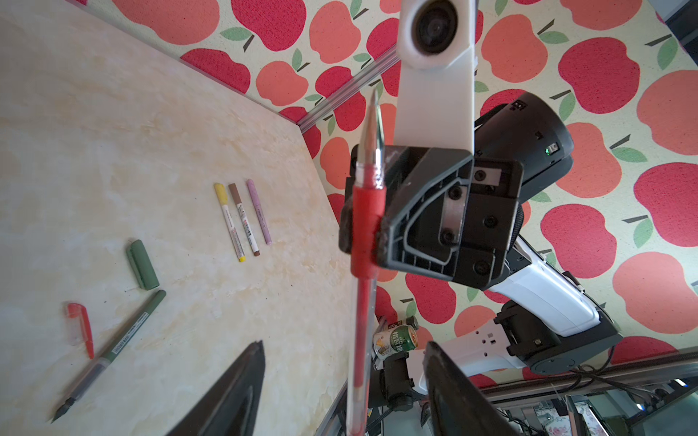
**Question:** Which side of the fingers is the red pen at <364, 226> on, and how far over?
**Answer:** 0.7 centimeters to the right.

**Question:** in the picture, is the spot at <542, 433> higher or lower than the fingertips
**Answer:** Lower.

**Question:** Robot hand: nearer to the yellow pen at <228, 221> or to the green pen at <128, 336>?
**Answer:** The green pen.

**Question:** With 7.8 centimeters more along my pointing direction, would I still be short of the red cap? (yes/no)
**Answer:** Yes.

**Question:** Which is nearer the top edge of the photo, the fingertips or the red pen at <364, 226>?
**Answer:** The red pen at <364, 226>.

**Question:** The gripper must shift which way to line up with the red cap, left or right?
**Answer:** Left.

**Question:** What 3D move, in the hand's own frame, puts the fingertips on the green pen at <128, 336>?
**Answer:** 22.0 centimeters to the left, 13.3 centimeters down, 11.4 centimeters forward.

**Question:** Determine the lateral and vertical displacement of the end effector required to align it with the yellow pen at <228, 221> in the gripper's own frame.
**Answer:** 19.8 centimeters to the left, 11.7 centimeters down.

